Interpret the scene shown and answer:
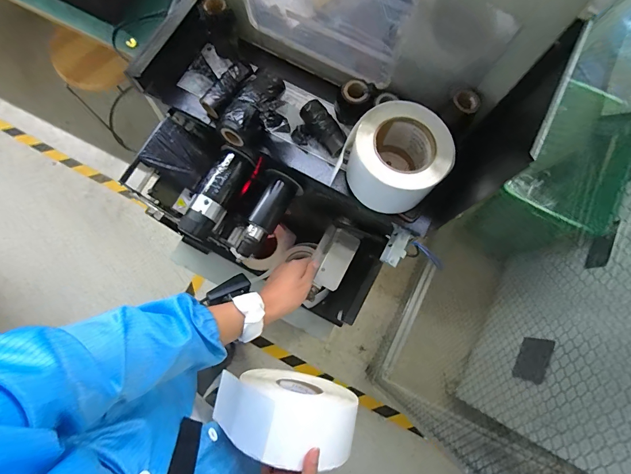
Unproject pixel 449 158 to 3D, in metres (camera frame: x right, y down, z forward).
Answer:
(0.168, -0.098, 0.432)

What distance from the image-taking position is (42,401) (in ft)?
0.959

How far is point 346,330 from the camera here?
4.671ft

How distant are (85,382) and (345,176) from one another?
1.306ft

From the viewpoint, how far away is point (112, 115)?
5.266 feet

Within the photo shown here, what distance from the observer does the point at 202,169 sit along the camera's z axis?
1.834 ft

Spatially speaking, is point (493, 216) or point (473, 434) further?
point (493, 216)

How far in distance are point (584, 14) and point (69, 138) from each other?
1.861 meters

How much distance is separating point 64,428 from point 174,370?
0.120 metres

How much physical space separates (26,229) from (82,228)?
30.8cm

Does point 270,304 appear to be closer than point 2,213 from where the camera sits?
Yes

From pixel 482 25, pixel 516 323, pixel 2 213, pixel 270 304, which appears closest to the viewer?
pixel 482 25

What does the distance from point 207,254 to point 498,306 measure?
102.4 centimetres

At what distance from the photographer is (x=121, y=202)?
148.8cm

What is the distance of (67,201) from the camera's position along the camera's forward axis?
154.8 cm

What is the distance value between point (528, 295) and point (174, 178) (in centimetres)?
110.9

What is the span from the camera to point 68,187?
1.540 metres

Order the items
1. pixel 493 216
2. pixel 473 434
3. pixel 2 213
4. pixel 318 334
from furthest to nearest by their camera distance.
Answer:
pixel 2 213, pixel 493 216, pixel 318 334, pixel 473 434

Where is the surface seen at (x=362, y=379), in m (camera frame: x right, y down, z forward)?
(0.188, 0.563, 1.370)

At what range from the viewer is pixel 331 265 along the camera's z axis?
623 mm

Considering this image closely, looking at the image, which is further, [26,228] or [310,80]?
[26,228]

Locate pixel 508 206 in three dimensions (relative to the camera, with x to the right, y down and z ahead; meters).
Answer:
(0.695, -0.111, 1.243)

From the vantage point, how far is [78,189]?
1.538m
